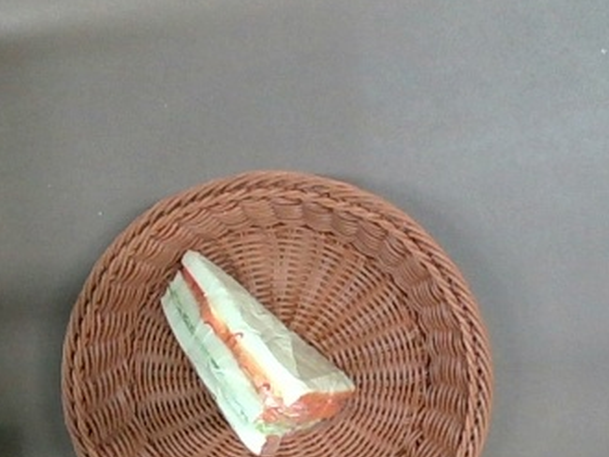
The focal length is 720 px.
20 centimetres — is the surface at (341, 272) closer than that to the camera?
no
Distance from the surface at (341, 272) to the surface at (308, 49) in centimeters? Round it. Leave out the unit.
16
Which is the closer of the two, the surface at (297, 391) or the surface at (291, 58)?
surface at (297, 391)
